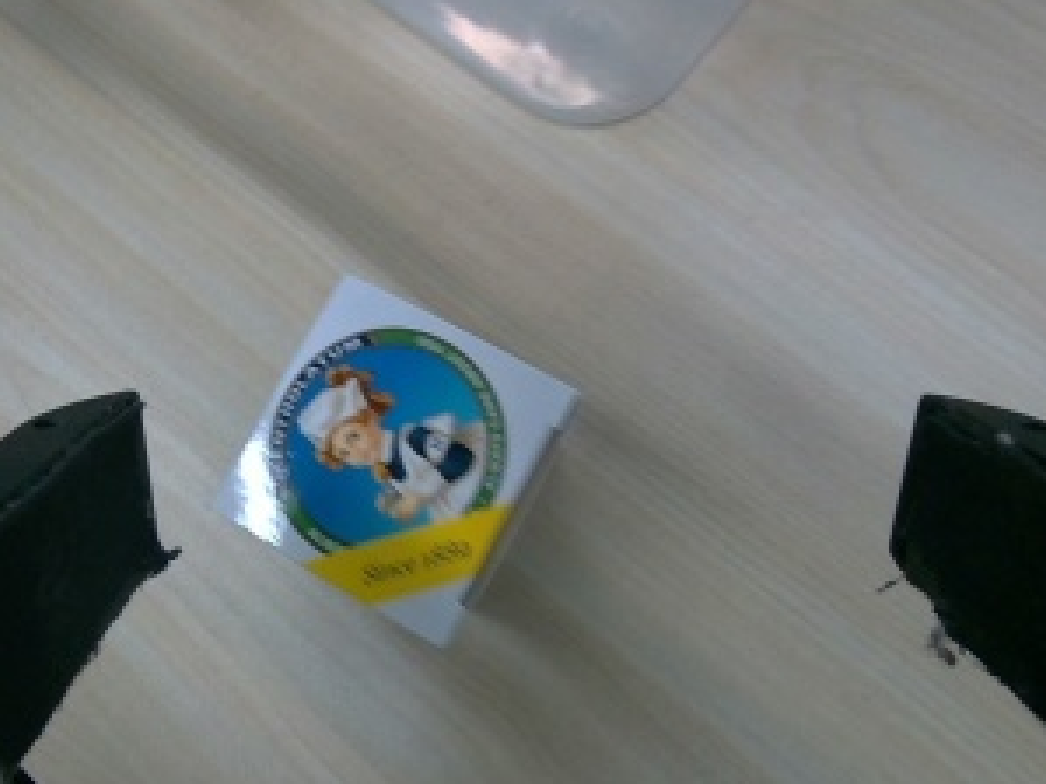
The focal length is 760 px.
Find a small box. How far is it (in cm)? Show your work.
Location: (386, 477)
Edge pixels: (329, 581), (463, 335)
Size in pixels = sqrt((463 - 329)^2 + (581 - 335)^2) = 280 px
Physical size: about 4.4 cm
Depth = focal length * physical size / size in pixels = 760 * 4.4 / 280 = 11.9 cm
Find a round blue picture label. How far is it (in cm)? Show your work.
Location: (390, 428)
Edge pixels: (270, 464), (495, 401)
Size in pixels = sqrt((495 - 270)^2 + (464 - 401)^2) = 234 px
Physical size: about 3.7 cm
Depth = focal length * physical size / size in pixels = 760 * 3.7 / 234 = 12.0 cm
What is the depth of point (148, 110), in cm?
21.0
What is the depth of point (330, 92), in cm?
20.7
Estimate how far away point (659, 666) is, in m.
0.17
